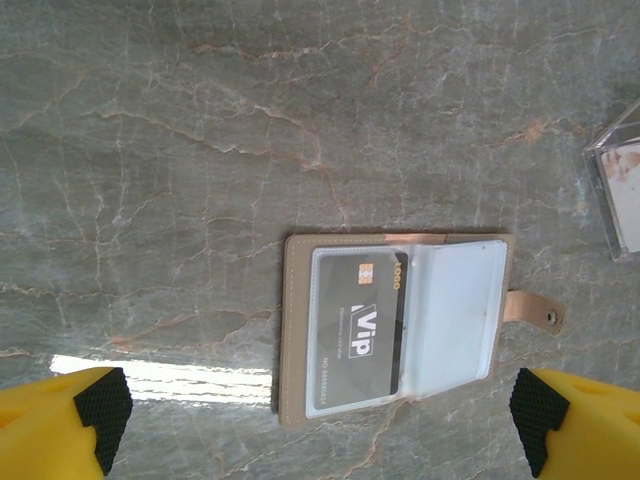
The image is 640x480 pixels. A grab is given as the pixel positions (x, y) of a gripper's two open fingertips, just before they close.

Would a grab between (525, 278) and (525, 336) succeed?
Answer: Yes

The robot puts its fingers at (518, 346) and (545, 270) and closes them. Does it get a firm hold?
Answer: Yes

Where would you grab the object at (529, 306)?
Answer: [[521, 346], [530, 267]]

